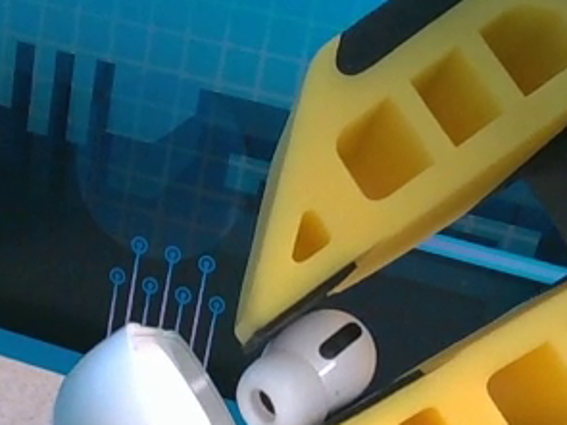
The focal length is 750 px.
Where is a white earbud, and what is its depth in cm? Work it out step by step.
Position in the image: (316, 366)
Endpoints: (244, 416), (365, 331)
Apparent span = sqrt((365 - 244)^2 + (416 - 331)^2) = 148 px
True span: about 2.1 cm
Distance = focal length * true span / apparent span = 750 * 2.1 / 148 = 10.6 cm
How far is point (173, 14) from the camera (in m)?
0.69
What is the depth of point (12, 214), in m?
0.78
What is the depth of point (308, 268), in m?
0.10
